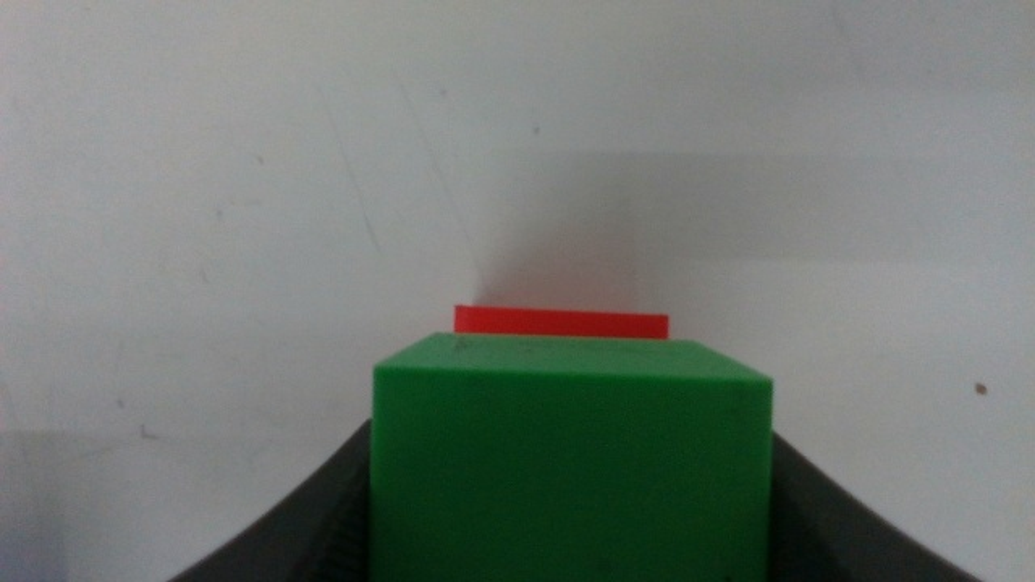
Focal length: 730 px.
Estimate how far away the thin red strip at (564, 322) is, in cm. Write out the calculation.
True size ≈ 6.0 cm
Opposite edges: (454, 318), (668, 327)
Size in pixels = √((668 - 454)² + (327 - 318)²) = 214 px
Depth = focal length · true size / size in pixels = 730 · 6.0 / 214 = 20.5 cm
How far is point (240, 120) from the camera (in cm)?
21.0
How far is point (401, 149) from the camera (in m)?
0.211
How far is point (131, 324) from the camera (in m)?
0.207
